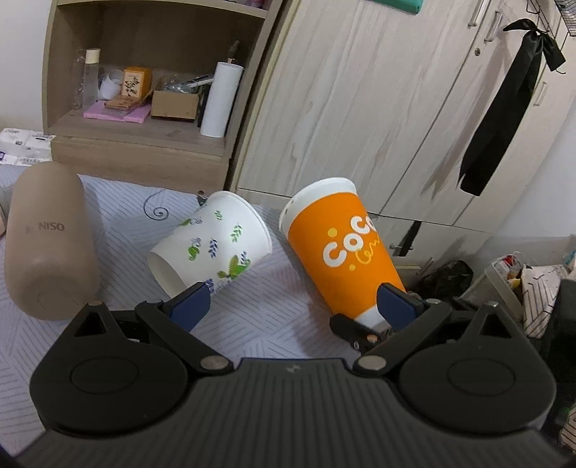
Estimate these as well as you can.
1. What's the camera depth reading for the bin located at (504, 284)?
around 61 centimetres
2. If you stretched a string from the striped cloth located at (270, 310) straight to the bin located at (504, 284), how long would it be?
around 78 centimetres
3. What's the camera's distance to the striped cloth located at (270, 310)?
around 22 centimetres
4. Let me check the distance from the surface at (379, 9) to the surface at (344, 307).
around 48 centimetres
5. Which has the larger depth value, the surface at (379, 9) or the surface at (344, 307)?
the surface at (379, 9)
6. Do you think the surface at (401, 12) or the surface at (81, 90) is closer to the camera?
the surface at (401, 12)
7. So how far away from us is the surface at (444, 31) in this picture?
around 38 centimetres
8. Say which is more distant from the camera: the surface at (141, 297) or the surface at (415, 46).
the surface at (415, 46)
